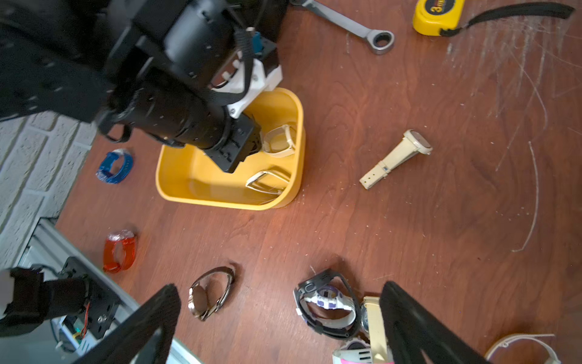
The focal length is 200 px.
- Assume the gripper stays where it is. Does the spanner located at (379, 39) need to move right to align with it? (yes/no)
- no
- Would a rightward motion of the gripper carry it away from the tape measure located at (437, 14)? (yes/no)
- no
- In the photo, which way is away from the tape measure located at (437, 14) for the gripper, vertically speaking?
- down
